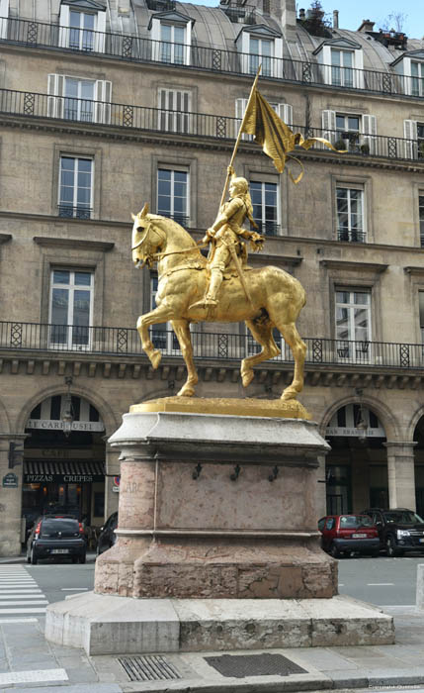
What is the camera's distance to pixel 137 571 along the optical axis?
8.73m

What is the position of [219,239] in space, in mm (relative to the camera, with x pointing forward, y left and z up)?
(10789, -109, 1473)

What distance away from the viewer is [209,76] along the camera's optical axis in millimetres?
33188

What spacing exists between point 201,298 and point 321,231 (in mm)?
23272

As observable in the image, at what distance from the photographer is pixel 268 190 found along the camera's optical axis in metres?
33.1

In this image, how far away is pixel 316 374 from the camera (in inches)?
1223

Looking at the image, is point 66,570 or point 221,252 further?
point 66,570

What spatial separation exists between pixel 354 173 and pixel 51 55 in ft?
44.1

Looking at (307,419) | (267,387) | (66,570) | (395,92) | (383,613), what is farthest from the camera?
(395,92)

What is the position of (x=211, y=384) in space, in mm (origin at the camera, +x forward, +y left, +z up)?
(29938, 38, -1451)

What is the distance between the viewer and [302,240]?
107 feet

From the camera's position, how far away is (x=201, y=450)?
9.34 m

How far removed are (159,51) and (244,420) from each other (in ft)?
89.2

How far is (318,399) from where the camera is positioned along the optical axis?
3125 cm

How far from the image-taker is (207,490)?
9.32 metres

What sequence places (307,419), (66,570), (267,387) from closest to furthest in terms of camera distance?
1. (307,419)
2. (66,570)
3. (267,387)

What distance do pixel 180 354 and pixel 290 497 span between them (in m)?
20.3

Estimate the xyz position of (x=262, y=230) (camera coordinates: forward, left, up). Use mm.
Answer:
(32406, -2080, 4792)

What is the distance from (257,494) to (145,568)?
1640 millimetres

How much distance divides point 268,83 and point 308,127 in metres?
2.70

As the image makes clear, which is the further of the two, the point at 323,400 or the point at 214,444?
the point at 323,400

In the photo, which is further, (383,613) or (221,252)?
(221,252)

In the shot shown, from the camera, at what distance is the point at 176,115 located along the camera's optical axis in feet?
106
